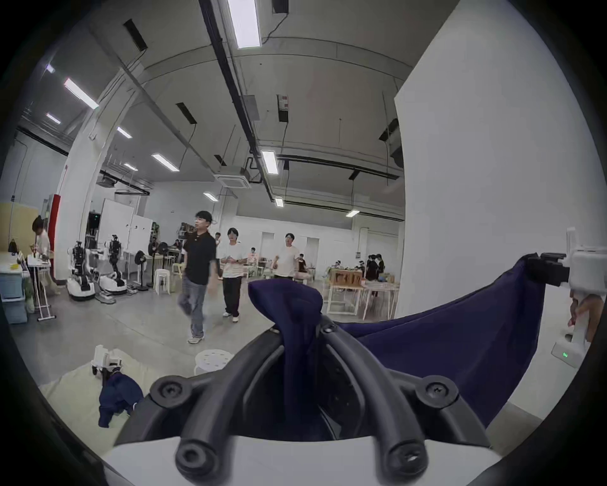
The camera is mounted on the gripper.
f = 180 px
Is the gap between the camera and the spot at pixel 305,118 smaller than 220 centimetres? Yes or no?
no
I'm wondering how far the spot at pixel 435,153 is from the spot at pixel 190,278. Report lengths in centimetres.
roughly 272.0 centimetres
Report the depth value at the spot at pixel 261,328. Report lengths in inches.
111.4 inches or so.
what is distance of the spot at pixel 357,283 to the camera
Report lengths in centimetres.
I'd estimate 403.4 centimetres.
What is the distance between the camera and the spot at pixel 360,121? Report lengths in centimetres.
Looks like 431.3 centimetres.
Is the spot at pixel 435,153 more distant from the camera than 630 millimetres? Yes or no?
yes
